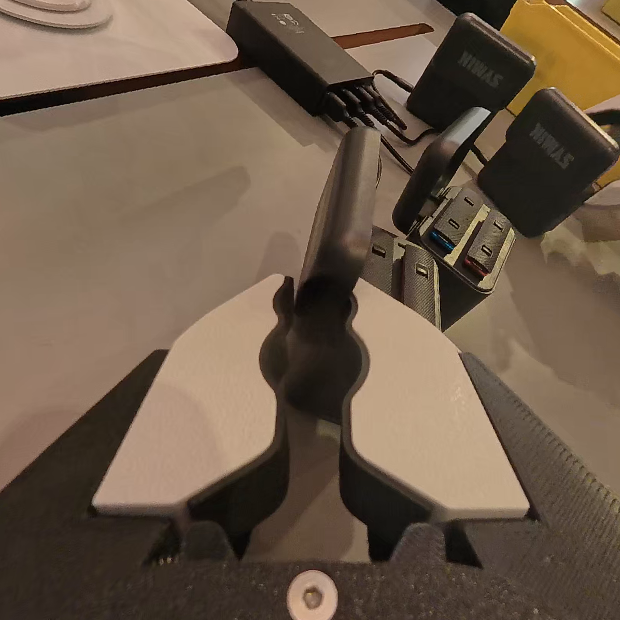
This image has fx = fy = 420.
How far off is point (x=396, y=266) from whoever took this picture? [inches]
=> It's roughly 6.9 in from the lens.
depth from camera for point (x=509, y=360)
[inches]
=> I'd say 9.9 in.
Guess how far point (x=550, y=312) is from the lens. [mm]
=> 300 mm from the camera.
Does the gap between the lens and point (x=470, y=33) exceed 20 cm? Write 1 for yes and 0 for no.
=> 1
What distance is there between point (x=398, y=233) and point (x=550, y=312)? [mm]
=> Approximately 129 mm.
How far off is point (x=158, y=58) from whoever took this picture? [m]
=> I'd say 0.271 m.
